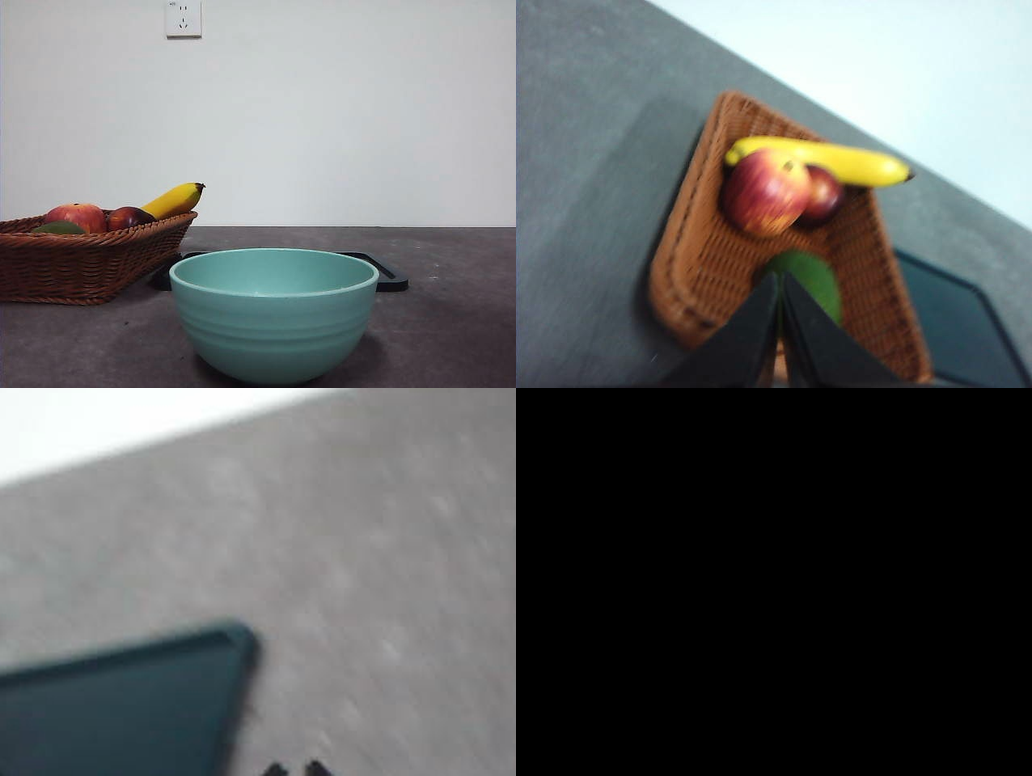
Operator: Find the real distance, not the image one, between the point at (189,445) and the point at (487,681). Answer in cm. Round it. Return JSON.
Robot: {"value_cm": 48}
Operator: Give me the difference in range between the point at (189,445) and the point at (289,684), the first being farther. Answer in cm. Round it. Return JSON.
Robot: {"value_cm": 37}
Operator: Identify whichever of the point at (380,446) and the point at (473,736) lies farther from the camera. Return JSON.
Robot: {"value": "point at (380,446)"}
